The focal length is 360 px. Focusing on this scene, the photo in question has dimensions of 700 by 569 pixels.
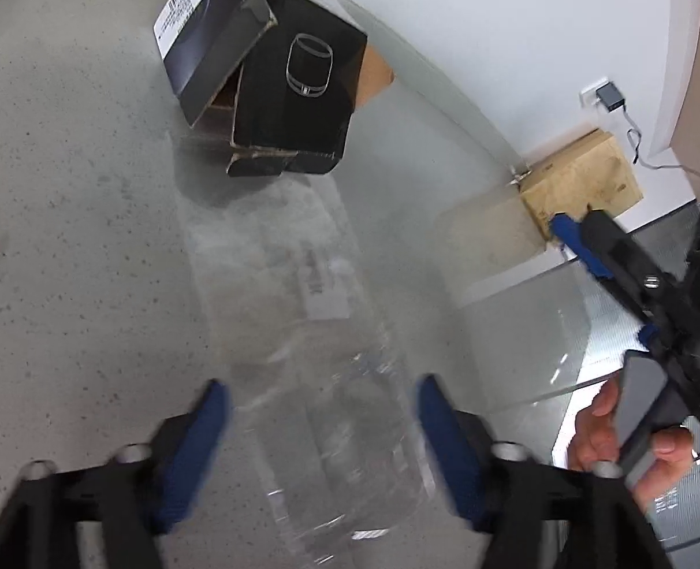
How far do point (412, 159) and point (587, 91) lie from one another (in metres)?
0.65

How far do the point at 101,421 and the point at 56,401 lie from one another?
17 millimetres

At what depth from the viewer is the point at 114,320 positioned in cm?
10.3

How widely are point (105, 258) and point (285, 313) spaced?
8.4 cm

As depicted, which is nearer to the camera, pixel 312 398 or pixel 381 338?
pixel 312 398

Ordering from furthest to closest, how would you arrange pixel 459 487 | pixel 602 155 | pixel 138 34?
pixel 602 155, pixel 138 34, pixel 459 487

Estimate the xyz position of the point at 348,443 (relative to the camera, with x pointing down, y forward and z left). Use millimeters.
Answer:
(77, 161, 0)

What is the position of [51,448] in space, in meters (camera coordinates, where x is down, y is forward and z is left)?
(0.051, 0.072, 0.090)

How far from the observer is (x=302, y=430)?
0.14 metres

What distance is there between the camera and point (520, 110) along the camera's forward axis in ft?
2.19

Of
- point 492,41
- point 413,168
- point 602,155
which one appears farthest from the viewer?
point 602,155

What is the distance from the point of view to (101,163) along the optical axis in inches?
4.57

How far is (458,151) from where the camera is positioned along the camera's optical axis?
21.27 inches

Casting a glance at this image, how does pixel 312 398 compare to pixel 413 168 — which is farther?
pixel 413 168

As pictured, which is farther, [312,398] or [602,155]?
[602,155]

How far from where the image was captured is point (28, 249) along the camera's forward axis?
8.6cm

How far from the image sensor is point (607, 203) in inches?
30.89

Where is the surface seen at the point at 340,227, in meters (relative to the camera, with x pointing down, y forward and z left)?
(-0.035, 0.219, 0.006)

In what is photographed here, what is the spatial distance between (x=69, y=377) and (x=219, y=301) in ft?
0.22

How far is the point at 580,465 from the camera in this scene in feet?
0.63

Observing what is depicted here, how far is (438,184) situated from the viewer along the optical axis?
0.39 m

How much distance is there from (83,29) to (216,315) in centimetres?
18.6

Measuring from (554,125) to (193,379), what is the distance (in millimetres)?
978
